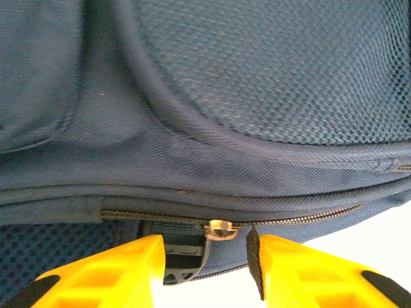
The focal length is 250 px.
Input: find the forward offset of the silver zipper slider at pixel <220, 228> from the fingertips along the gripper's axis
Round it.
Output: 1cm
